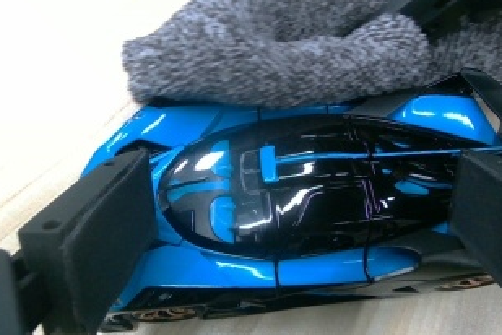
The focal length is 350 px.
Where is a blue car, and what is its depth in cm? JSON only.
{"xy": [302, 192], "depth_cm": 9.6}
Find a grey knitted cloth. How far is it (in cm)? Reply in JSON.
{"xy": [252, 47], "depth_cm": 10.3}
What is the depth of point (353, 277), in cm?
9.5
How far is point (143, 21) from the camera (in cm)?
18.4
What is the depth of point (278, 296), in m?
0.09
